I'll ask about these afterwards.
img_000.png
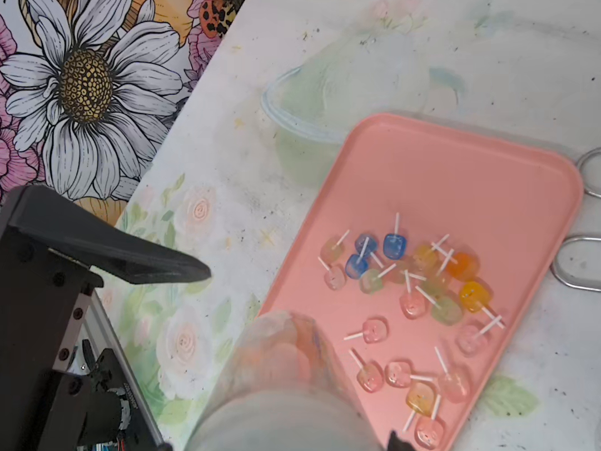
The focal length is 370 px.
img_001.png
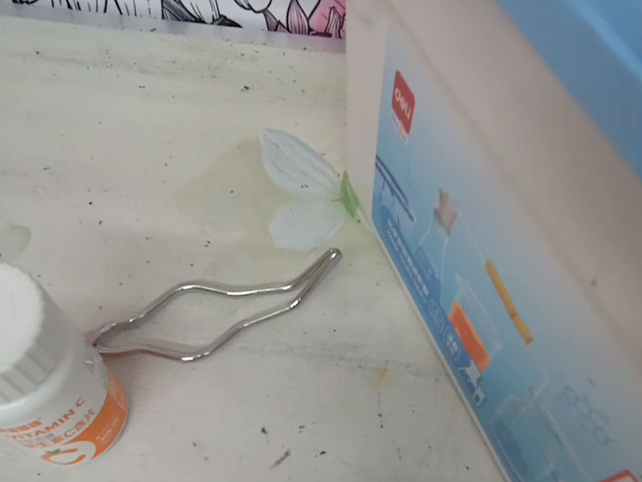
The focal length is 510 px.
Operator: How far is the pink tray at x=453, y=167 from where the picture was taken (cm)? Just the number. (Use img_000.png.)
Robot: 36.5
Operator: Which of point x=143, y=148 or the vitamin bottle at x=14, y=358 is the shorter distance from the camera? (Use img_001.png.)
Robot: vitamin bottle at x=14, y=358
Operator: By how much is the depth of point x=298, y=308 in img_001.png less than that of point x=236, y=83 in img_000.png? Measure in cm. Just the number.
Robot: 33.7
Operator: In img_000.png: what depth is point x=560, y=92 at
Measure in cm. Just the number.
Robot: 34.0
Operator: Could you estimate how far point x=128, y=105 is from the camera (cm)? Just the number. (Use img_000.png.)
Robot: 63.1
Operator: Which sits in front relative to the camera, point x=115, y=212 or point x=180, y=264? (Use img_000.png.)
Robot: point x=180, y=264
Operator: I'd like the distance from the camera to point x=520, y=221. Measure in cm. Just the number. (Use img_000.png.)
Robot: 32.1
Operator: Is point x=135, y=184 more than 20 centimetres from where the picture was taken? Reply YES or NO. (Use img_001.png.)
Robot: YES
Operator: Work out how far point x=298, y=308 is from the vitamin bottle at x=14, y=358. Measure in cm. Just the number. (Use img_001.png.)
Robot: 13.4
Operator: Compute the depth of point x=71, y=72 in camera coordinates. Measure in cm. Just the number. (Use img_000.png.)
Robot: 55.6
